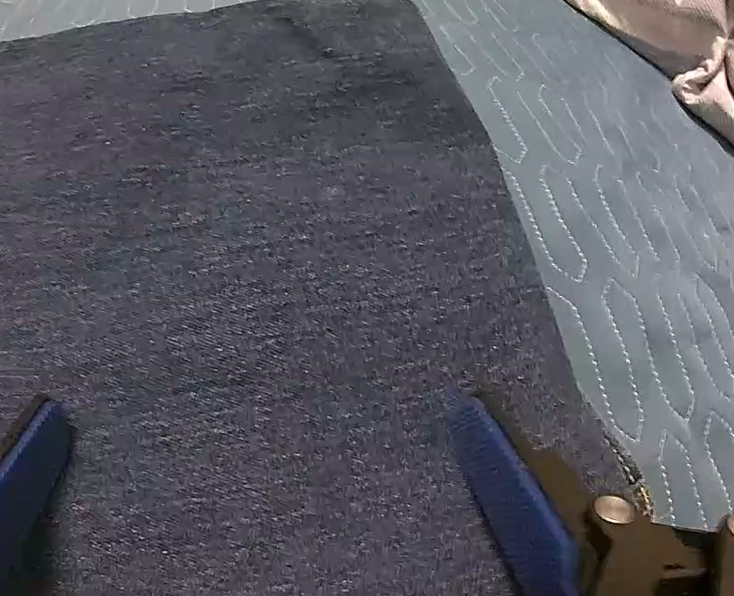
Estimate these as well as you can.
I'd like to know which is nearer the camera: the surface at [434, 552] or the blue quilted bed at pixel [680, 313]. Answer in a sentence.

The surface at [434, 552] is closest.

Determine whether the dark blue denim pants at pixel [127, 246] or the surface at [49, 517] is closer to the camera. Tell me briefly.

Closer: the surface at [49, 517]

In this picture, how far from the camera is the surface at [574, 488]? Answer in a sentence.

It's 0.086 m away.

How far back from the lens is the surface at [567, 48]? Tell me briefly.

Maybe 0.325 m.

